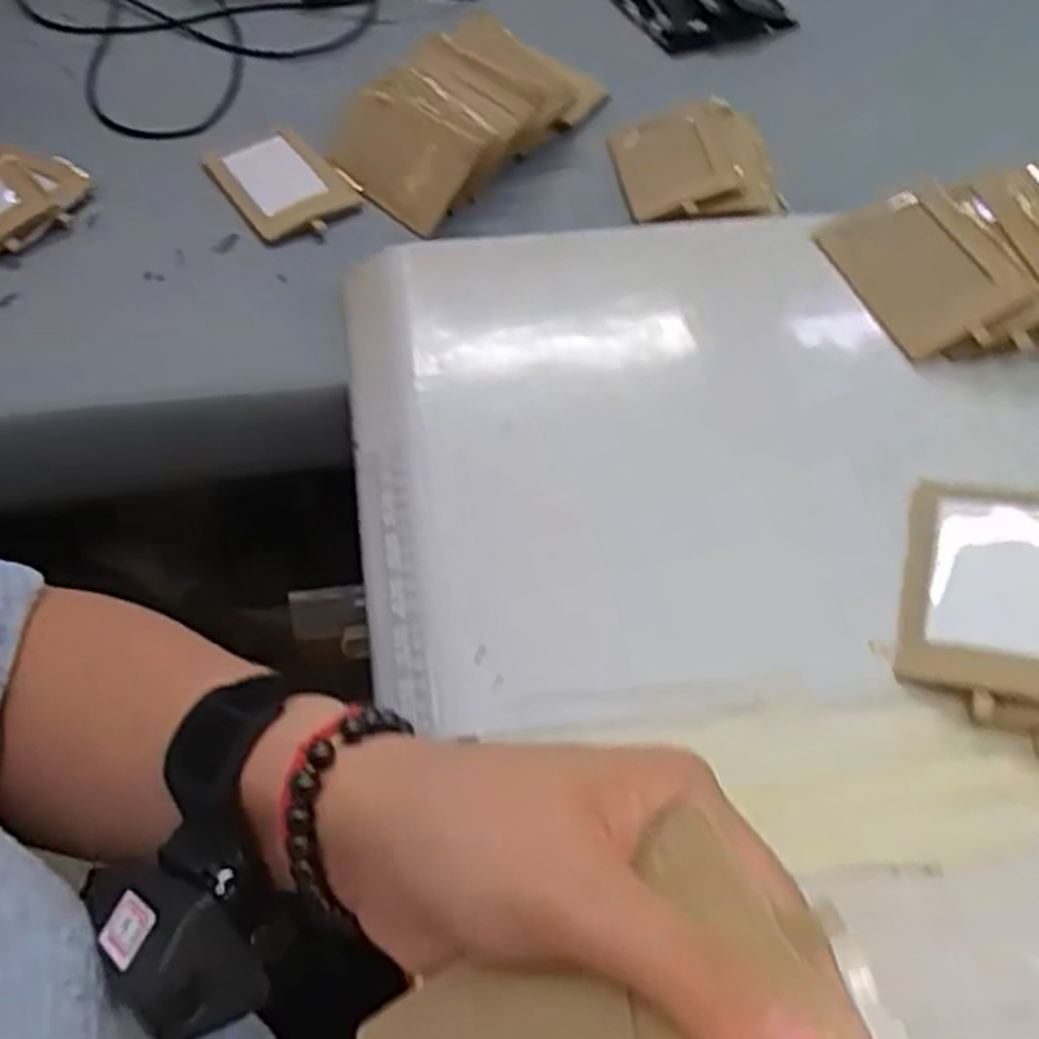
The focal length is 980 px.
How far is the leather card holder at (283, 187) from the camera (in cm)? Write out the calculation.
Opposite edges: (204, 160), (363, 201)
Real span: about 11.5 cm
Span in pixels = sqrt((363 - 204)^2 + (201 - 160)^2) = 164 px
Distance = focal length * real span / span in pixels = 980 * 11.5 / 164 = 68.7 cm
